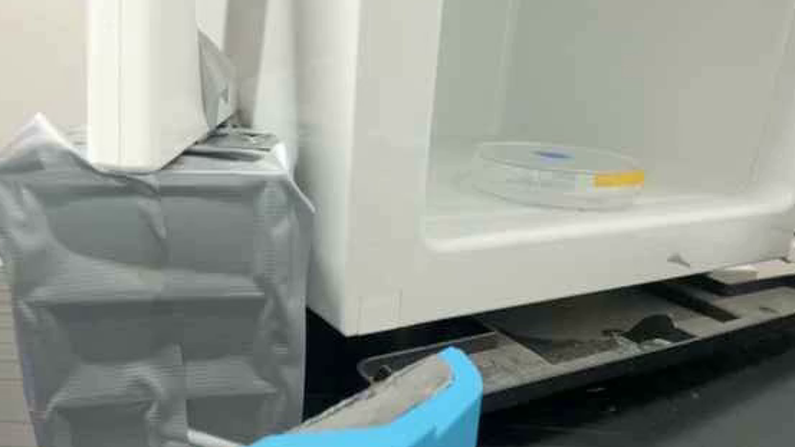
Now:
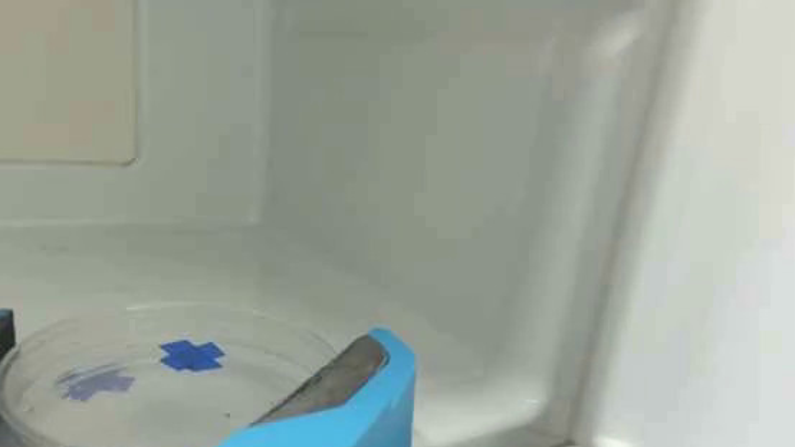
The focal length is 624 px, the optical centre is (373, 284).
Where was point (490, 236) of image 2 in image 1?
[752, 91]
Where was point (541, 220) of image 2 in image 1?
out of view
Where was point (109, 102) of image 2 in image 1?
hidden
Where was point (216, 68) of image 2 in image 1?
[484, 8]
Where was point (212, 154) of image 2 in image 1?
[474, 75]
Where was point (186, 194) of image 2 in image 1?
[455, 107]
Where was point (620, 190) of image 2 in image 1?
out of view
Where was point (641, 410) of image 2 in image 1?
out of view
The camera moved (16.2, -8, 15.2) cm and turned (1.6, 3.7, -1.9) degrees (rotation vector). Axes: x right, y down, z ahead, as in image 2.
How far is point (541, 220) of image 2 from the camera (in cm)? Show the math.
Same point in image 1: out of view, so can't triangulate
Estimated depth ≈ 23.0 cm
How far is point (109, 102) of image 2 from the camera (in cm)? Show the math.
Same point in image 1: hidden, so can't triangulate
Estimated depth ≈ 36.7 cm
